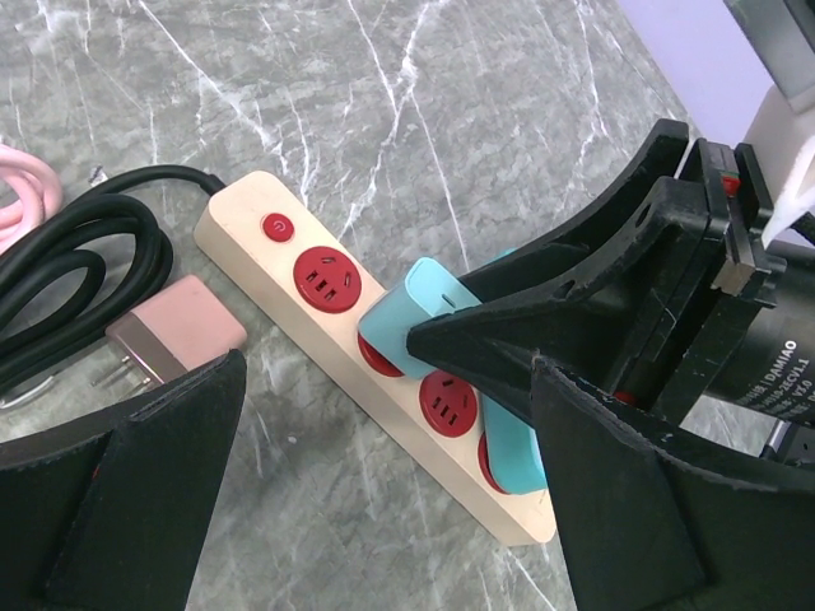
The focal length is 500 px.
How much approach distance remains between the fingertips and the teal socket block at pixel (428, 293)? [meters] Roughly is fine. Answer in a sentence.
The gripper's remaining advance to be level with the teal socket block at pixel (428, 293) is 0.06 meters.
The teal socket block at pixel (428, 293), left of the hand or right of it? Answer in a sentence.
To grasp the teal socket block at pixel (428, 293), the jaws have to slide right.
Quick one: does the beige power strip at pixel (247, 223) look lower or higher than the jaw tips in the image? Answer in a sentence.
The beige power strip at pixel (247, 223) is higher in the image.
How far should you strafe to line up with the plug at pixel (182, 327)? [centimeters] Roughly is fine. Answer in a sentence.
Measured sideways from the fingers, the position of the plug at pixel (182, 327) is 9 centimeters left.
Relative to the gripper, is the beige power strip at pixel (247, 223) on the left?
yes
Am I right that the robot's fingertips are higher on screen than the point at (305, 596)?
Yes.
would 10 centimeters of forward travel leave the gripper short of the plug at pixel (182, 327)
no
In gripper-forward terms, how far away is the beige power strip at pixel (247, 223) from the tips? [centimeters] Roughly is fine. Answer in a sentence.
Ignoring sideways offset, the beige power strip at pixel (247, 223) is ahead of the fingertips along the gripper's pointing direction by 10 centimeters.
